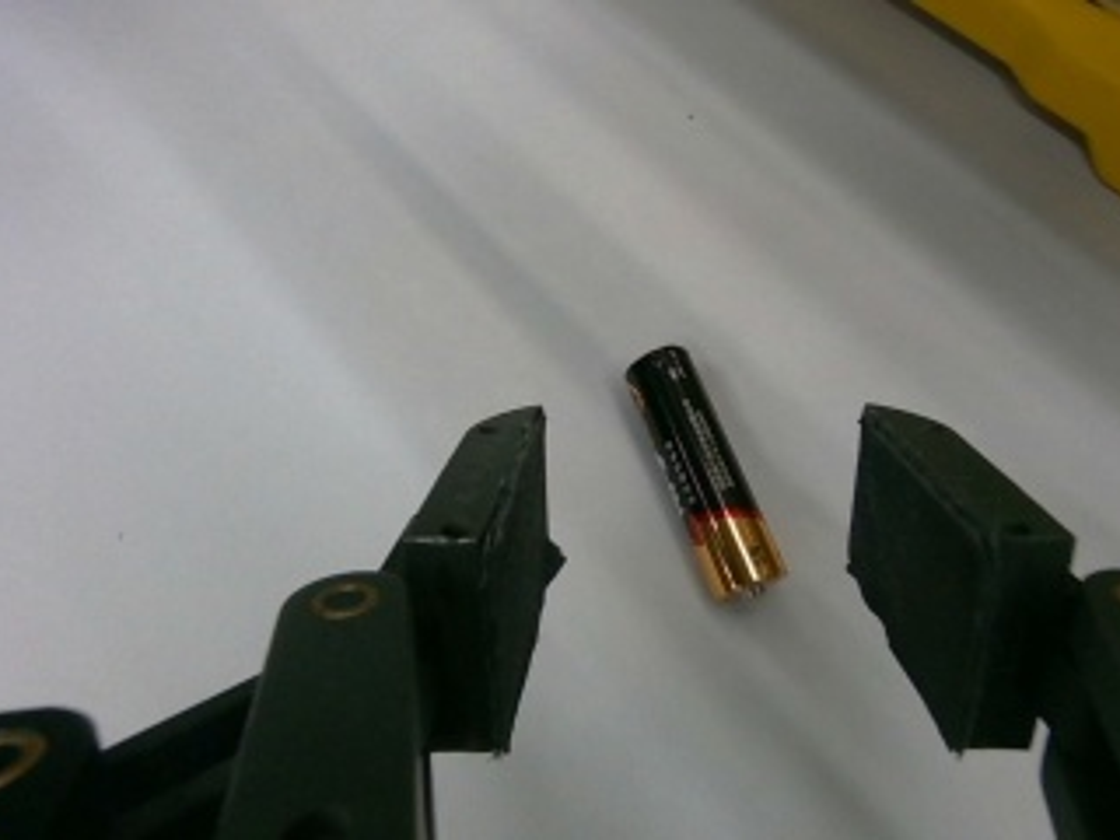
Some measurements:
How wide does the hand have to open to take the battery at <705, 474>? Approximately 1.3 centimetres
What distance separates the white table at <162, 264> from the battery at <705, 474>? Approximately 13.7 centimetres
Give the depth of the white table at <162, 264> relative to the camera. Approximately 17.7 centimetres
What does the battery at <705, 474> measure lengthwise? Approximately 5.1 centimetres
